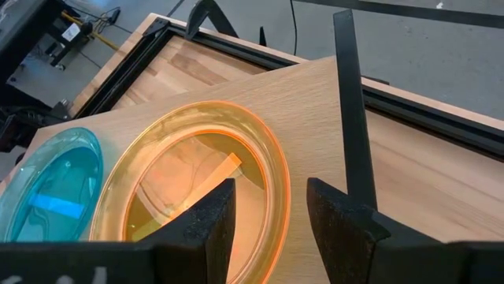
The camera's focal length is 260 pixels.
| the blue plate seen at (51,194) horizontal offset from tool tip | left: 226 mm |
| Vertical direction from the gripper's centerline to the blue plate seen at (51,194) in wrist view | down |
| the blue plate seen at (51,194) observed depth | 274 mm |
